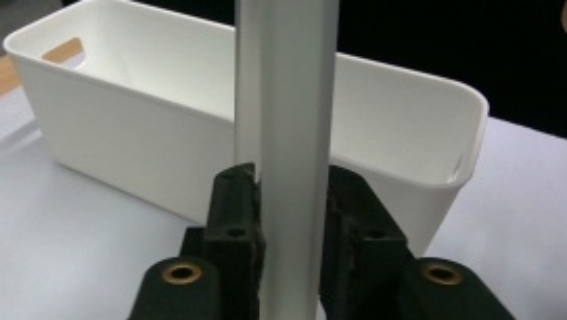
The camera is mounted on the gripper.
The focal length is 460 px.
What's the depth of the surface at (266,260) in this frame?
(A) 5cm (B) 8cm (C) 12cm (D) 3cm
B
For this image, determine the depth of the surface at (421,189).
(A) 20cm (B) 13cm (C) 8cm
A
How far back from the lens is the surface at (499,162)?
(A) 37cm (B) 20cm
A
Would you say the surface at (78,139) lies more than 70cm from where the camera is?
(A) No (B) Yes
A
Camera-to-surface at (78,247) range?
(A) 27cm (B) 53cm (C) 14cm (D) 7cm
A
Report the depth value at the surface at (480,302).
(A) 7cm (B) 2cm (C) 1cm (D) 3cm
A
